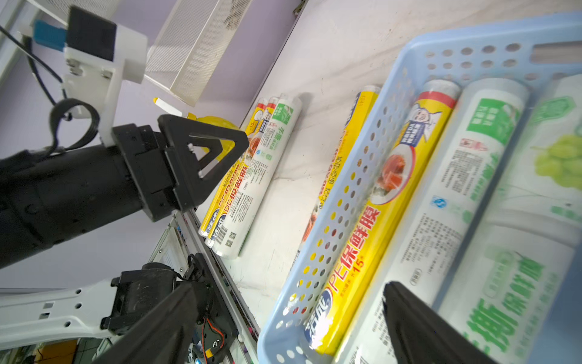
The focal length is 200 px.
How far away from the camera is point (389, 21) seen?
1.141ft

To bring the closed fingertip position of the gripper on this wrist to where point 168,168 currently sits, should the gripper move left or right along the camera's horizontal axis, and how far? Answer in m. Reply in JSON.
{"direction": "left", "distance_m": 0.092}

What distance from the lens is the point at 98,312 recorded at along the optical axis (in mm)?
267

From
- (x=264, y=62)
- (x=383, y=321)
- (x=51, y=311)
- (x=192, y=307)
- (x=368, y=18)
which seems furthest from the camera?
(x=264, y=62)

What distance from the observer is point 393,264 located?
0.182 meters

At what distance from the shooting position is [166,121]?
0.502ft

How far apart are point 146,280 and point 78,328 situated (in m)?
0.078

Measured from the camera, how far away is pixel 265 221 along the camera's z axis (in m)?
0.375

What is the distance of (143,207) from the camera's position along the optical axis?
160mm

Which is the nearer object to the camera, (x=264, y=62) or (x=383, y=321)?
(x=383, y=321)

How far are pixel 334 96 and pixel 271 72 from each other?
25.6 cm

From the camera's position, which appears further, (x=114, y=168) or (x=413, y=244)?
(x=413, y=244)

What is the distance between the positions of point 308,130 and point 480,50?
244mm

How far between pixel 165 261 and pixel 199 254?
170mm

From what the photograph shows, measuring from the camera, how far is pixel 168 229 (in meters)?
0.606

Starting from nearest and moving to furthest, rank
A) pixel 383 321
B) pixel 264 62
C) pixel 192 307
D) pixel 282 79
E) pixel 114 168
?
pixel 192 307 < pixel 114 168 < pixel 383 321 < pixel 282 79 < pixel 264 62

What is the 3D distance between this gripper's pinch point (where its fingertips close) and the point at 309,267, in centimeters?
12.5

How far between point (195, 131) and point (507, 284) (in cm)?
24.9

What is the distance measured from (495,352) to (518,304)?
0.032 metres

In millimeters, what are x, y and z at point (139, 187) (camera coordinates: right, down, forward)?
(-107, 6, 147)

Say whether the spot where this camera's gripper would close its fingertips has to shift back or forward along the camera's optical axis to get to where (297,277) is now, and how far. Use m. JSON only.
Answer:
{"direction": "forward", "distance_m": 0.110}

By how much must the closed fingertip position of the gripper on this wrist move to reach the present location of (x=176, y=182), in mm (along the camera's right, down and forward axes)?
(-85, -48, 61)

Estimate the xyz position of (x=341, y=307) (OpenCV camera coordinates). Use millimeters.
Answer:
(54, 120, 204)

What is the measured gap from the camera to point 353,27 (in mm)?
401

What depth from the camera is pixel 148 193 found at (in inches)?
5.85

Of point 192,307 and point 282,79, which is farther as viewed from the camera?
point 282,79

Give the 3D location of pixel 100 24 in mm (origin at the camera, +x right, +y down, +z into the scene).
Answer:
(-141, -108, 153)
